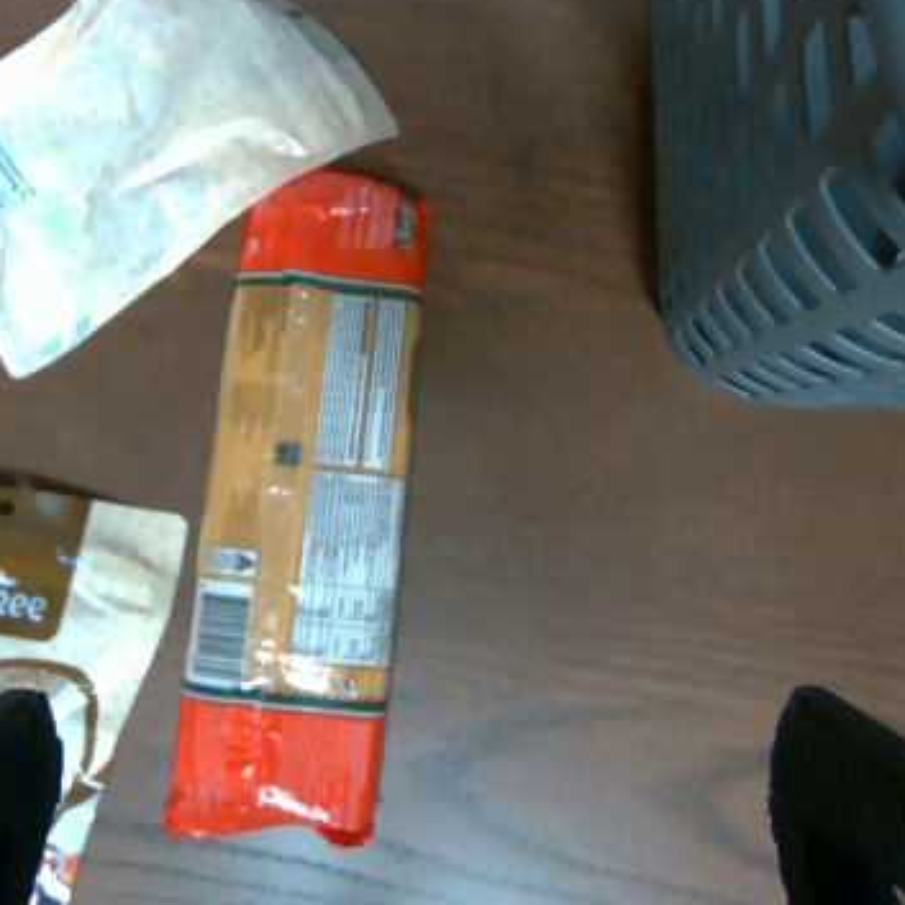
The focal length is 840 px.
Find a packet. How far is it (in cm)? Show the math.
Pixel: (278, 747)
Endpoints: (269, 826), (346, 175)
Apparent size = sqrt((346 - 269)^2 + (826 - 175)^2) = 656 px
True size: about 27.9 cm
Distance = focal length * true size / apparent size = 840 * 27.9 / 656 = 35.7 cm
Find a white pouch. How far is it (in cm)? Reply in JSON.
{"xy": [91, 149], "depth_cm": 36.6}
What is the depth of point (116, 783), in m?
0.370
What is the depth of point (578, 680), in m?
0.373
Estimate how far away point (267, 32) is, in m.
0.374
